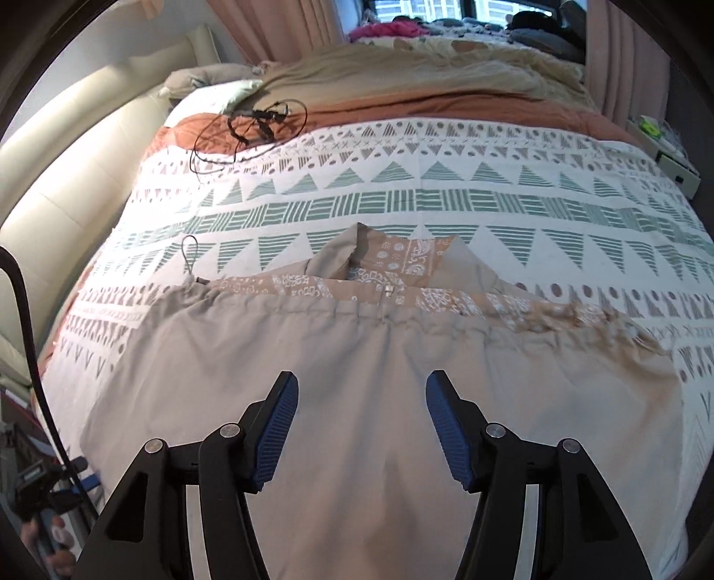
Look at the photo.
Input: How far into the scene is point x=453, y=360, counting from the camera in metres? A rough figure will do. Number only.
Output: 0.23
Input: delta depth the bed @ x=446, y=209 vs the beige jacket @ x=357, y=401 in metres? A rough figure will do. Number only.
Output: 0.12
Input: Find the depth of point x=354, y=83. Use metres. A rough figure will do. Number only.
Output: 0.71
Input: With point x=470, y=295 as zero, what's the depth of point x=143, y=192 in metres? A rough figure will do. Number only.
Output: 0.33
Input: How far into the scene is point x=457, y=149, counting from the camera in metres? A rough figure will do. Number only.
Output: 0.43
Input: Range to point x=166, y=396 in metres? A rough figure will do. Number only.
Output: 0.25
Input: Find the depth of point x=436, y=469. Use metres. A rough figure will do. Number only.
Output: 0.18
